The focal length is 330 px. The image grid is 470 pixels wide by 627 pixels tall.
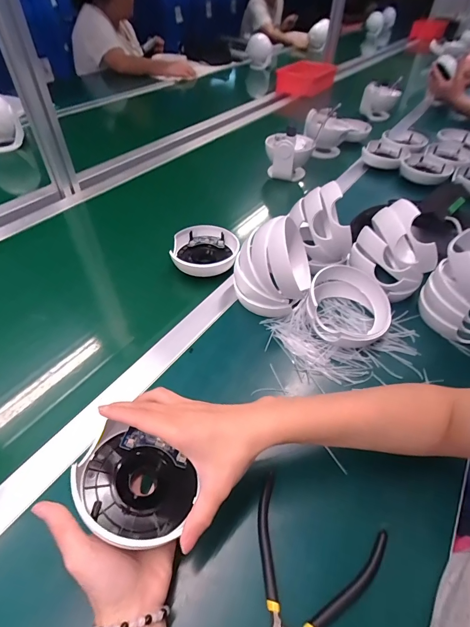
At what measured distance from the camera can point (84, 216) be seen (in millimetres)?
798

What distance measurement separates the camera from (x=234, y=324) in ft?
1.62

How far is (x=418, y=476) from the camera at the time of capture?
0.33 m

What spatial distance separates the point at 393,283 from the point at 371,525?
323mm

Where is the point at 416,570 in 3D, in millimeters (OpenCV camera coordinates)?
(160, 228, 295)

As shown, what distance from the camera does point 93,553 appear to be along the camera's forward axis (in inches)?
9.50

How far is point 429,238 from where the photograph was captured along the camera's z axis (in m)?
0.64

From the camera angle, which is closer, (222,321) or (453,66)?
(222,321)

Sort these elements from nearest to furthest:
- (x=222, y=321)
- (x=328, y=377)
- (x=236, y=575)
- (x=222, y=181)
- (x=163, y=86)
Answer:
(x=236, y=575) < (x=328, y=377) < (x=222, y=321) < (x=222, y=181) < (x=163, y=86)

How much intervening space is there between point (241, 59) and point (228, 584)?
209.3 centimetres

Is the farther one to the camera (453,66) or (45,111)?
(453,66)

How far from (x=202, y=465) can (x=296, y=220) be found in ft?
1.35

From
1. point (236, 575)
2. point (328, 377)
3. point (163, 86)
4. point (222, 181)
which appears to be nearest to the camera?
point (236, 575)

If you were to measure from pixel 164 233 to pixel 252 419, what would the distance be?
0.91 meters

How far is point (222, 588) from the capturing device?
284mm

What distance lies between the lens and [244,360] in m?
0.45

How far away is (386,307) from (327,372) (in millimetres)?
141

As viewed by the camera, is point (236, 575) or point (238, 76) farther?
point (238, 76)

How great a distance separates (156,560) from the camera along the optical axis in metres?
0.27

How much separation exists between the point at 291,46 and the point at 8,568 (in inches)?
100.36

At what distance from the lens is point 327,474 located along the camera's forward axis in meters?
0.35

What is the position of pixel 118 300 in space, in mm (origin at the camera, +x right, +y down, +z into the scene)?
(-351, -40, 1008)

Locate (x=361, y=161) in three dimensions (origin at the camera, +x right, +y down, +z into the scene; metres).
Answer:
(0.337, -0.406, 0.891)
